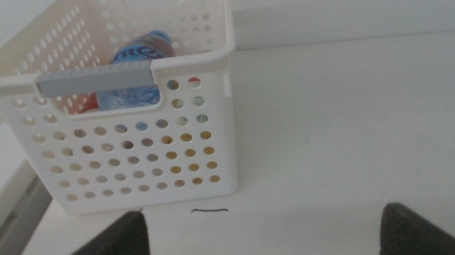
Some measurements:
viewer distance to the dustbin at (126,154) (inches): 11.9
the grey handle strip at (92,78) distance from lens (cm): 24.4
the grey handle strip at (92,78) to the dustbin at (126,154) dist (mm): 77
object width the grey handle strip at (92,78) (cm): 1.6
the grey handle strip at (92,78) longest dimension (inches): 3.0
